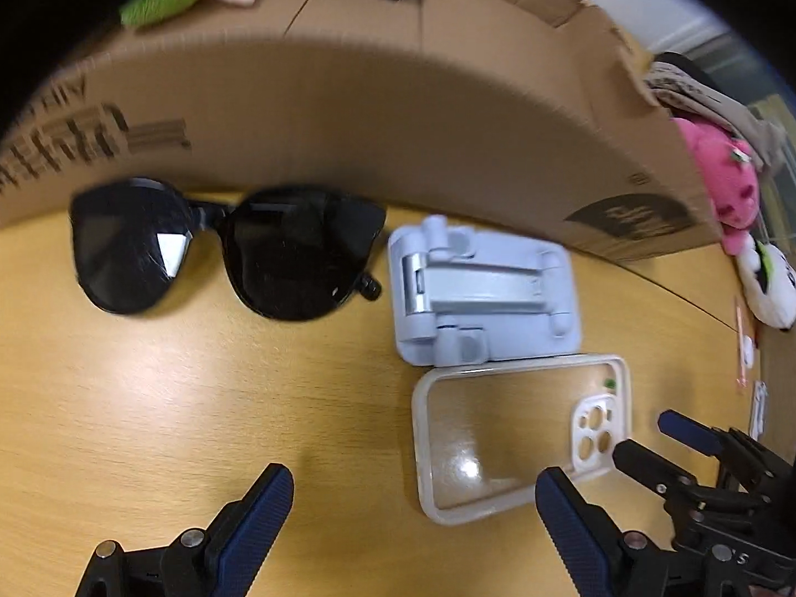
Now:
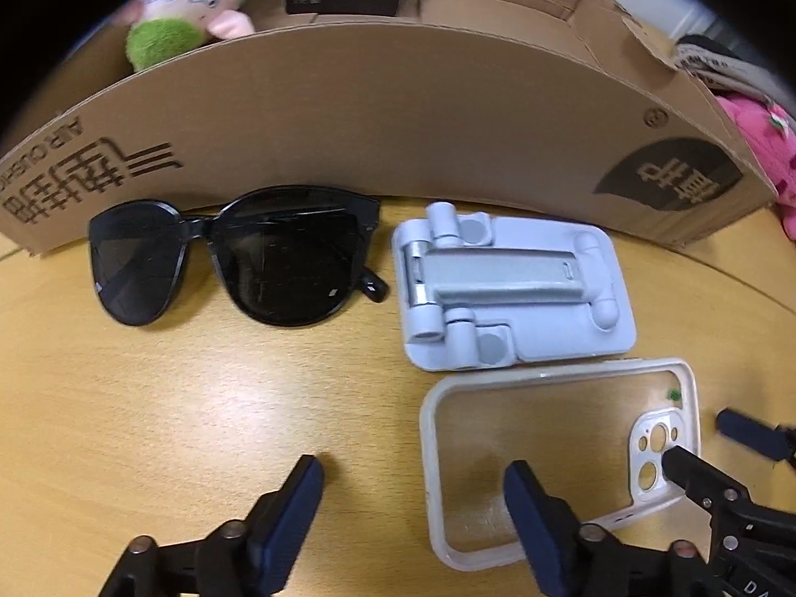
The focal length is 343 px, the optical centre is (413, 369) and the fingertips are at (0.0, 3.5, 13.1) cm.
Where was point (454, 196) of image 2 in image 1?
[443, 207]
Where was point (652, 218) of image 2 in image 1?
[608, 242]
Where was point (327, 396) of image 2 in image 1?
[326, 386]
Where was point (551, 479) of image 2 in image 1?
[513, 449]
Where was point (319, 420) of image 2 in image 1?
[318, 408]
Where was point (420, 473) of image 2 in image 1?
[411, 450]
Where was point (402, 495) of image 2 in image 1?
[393, 470]
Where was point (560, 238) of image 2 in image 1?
[530, 257]
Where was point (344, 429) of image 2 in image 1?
[341, 415]
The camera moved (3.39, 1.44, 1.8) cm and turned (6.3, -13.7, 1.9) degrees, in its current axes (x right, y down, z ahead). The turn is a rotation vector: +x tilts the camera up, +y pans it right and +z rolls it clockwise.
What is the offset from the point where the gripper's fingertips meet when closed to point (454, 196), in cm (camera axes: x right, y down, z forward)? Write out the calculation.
Same point in image 1: (443, 207)
Lens distortion: large, but it mostly cancels out here
With the camera's turn undone = (443, 207) rotated by (-6.3, 13.7, -1.9) degrees = (521, 242)
Parallax in x = 521 - 454 = 67 px
Pixels from centre = 521 - 413 = 108 px
Depth = (focal length · move right - pixels from centre · move ahead) / parallax = (343 · 3.39 - 108 · 1.8) / 67 = (1162.77 - 194.4) / 67 = 968.37 / 67 = 14.5 cm
Right of the camera ≈ 1.9 cm
Down from the camera ≈ -8.1 cm
Offset = (right, down, depth) - fingertips = (1.9, -8.1, 14.5) - (0.0, 3.5, 13.1) = (1.9, -11.6, 1.4) cm
Would the fingertips close on that exact spot? no
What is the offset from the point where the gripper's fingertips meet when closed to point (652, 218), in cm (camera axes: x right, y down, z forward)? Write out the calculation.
Same point in image 1: (608, 242)
Lens distortion: too large to triangulate
Estimated depth ≈ 14.3 cm
Right of the camera ≈ 13.4 cm
Down from the camera ≈ -8.5 cm
Offset = (right, down, depth) - fingertips = (13.4, -8.5, 14.3) - (0.0, 3.5, 13.1) = (13.4, -12.0, 1.2) cm
Would the fingertips close on that exact spot? no
